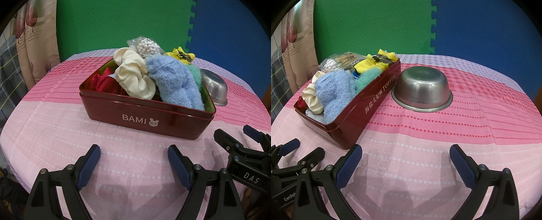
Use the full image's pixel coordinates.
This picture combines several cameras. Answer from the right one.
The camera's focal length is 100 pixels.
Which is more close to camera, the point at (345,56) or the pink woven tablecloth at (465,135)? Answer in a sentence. I'd say the pink woven tablecloth at (465,135).
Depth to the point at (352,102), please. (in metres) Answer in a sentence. It's roughly 0.117 m from the lens.
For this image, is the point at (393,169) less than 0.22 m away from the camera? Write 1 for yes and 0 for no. 1
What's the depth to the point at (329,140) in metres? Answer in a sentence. Its depth is about 0.132 m.
